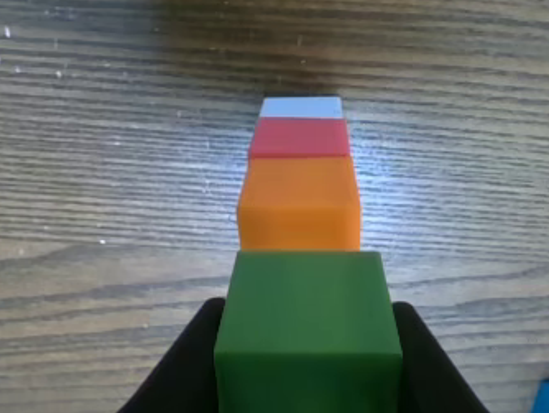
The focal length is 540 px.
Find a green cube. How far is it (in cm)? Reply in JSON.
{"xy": [309, 354], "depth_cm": 7.3}
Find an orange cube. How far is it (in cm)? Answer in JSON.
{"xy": [298, 203], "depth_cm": 11.2}
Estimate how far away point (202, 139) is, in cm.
18.9
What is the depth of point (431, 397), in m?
0.067
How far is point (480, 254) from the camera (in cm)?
20.4
